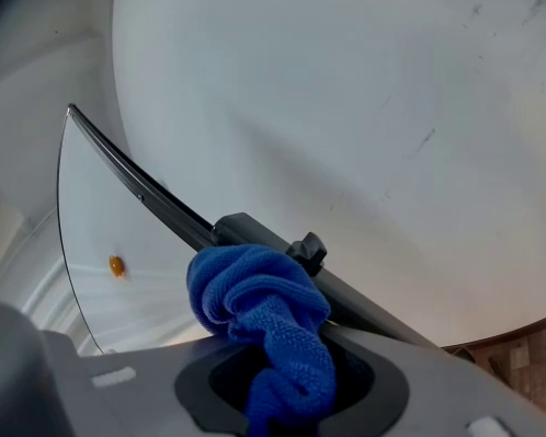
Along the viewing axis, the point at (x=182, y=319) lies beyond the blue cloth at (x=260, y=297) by 205.6cm.
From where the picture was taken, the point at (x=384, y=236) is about 38.5cm away.
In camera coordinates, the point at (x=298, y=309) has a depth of 8.0cm.
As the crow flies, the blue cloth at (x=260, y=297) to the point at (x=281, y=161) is 42.8cm.
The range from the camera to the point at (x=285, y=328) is 6.8cm.
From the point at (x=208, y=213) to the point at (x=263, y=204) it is 37.7cm.
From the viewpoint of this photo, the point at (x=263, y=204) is 58.5cm away.
